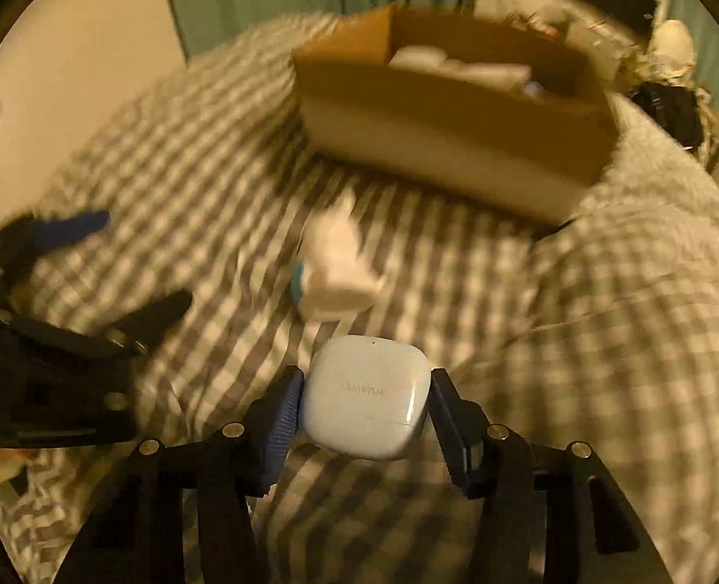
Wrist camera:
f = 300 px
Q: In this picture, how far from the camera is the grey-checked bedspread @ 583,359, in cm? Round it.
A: Around 9 cm.
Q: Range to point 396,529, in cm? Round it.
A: Around 8 cm.
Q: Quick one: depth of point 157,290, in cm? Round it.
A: Around 15 cm.
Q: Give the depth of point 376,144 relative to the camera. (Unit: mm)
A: Around 194 mm.
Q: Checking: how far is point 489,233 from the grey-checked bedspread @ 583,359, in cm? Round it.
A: Around 12 cm.
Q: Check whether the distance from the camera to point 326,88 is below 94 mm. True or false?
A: False.
